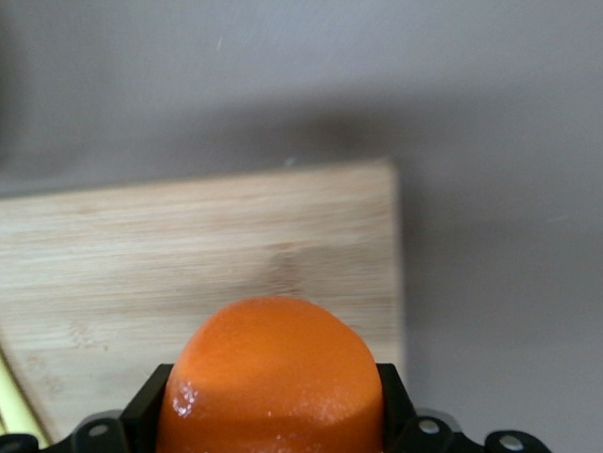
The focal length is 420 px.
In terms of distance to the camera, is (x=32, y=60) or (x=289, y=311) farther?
(x=32, y=60)

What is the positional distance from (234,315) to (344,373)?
38 mm

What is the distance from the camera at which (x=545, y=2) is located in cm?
17.2

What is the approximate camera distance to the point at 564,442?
0.840ft

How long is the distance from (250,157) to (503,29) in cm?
12.7

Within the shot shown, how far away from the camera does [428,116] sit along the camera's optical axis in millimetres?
192

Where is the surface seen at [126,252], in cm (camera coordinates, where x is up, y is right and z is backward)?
(-1.3, -9.0, -21.2)

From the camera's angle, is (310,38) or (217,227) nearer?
(310,38)

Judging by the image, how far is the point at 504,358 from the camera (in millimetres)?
237

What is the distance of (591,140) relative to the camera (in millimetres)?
191

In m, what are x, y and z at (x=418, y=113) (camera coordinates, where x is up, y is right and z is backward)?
(0.052, 0.055, -0.192)

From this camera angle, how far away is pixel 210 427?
106 mm

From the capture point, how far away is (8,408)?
25.4cm

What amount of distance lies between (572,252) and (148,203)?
0.708 feet

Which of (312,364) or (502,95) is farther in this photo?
(502,95)

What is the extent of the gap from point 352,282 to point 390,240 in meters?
0.029

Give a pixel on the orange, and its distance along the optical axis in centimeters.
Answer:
(272,389), 10.9 centimeters

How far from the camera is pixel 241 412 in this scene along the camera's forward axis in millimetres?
106
